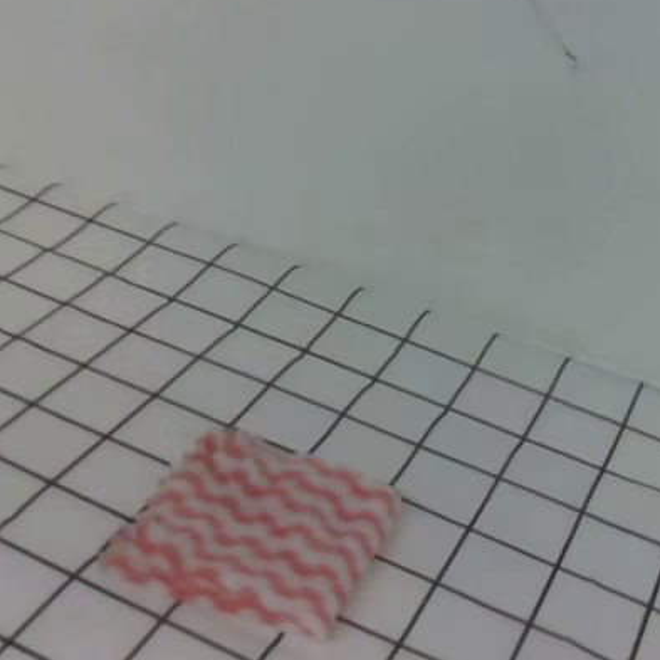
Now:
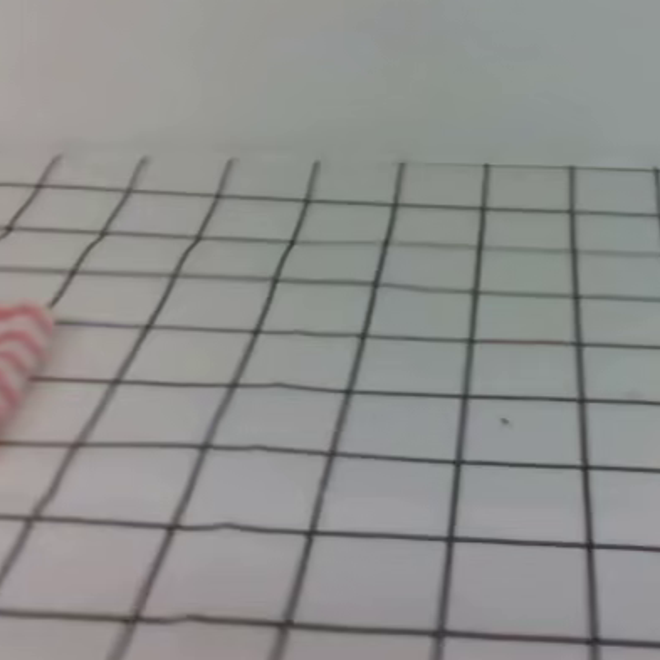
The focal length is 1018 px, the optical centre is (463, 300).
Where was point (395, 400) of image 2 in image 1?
out of view
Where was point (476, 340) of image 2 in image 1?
out of view
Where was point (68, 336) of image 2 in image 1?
[408, 527]
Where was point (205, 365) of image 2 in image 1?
[511, 595]
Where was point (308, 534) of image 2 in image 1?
out of view
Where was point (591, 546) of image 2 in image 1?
out of view
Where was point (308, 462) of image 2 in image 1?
out of view
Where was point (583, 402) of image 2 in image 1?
out of view
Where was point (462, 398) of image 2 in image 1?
out of view
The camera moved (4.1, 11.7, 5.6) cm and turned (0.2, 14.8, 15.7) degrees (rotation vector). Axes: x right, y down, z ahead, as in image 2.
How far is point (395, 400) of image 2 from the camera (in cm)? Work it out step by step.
Match in image 1: out of view, so can't triangulate
Estimated depth ≈ 39.8 cm
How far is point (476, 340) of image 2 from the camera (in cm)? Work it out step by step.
Match in image 1: out of view, so can't triangulate
Estimated depth ≈ 43.3 cm
